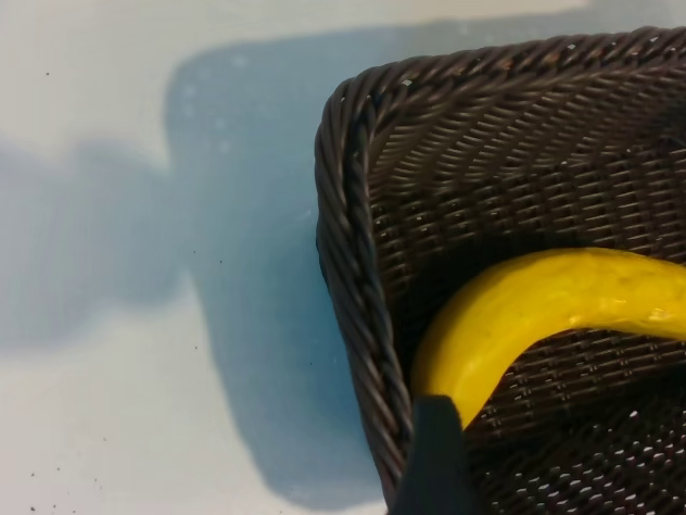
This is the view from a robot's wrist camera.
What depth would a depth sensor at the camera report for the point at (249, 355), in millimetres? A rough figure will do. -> ~140mm
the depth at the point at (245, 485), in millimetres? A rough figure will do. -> ~137mm
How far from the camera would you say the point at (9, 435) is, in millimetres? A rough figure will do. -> ~124mm
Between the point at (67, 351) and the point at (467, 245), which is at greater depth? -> the point at (467, 245)
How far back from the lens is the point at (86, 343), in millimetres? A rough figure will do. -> ~130mm
